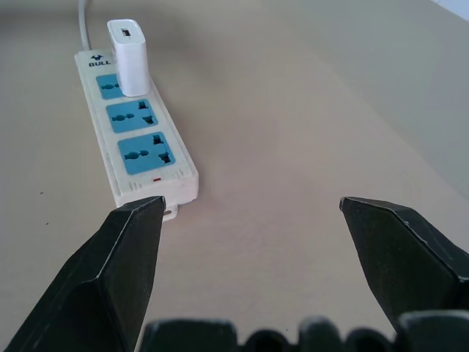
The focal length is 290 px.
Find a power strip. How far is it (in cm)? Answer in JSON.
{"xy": [147, 159], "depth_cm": 20.4}
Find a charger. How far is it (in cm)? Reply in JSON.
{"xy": [127, 38], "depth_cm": 21.3}
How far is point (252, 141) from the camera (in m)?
0.279
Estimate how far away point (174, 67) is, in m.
0.329
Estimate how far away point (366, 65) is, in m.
0.400
